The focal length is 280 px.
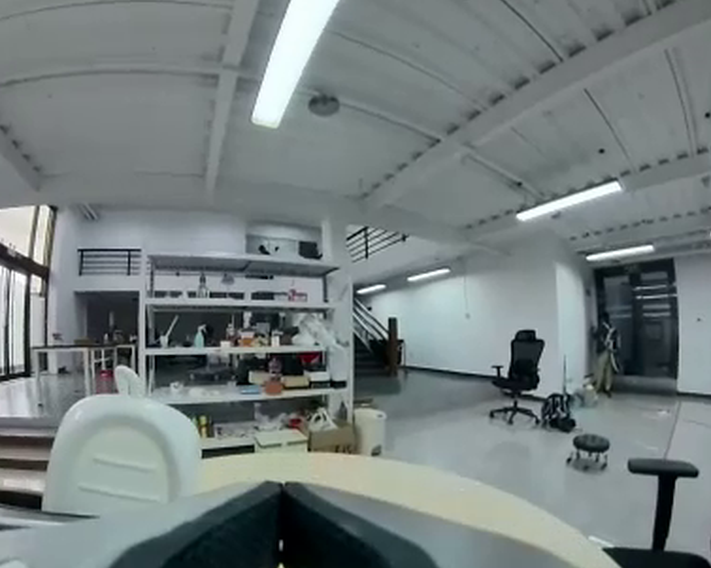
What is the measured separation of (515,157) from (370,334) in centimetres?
403.3

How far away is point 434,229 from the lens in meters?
4.31

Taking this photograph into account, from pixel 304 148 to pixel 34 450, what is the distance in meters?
3.74

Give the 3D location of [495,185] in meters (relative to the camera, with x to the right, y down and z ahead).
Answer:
(1.672, -1.185, 3.380)

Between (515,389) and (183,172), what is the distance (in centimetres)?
467.5

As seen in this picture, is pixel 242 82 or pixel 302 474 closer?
pixel 302 474

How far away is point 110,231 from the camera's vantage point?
4245 mm

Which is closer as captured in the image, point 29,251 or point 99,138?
point 99,138

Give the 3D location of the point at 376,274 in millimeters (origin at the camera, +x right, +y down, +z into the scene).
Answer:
(434, -199, 6066)

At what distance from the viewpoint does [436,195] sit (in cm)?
363.6

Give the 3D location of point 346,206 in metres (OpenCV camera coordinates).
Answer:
(-0.099, -0.951, 3.546)

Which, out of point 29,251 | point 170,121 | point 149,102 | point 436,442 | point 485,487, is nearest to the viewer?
point 485,487

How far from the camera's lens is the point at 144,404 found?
121 millimetres

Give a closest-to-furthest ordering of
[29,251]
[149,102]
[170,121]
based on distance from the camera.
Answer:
[149,102], [170,121], [29,251]

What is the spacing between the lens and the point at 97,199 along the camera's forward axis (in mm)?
2154

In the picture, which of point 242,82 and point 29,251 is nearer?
point 242,82

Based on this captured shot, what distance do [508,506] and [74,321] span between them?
21.733 feet

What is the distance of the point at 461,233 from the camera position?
4600mm

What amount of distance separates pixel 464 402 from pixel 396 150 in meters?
3.51

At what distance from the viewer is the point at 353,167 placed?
2983 millimetres

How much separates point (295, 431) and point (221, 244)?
4202 millimetres

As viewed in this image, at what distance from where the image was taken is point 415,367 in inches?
247.16

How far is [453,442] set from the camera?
8.815ft
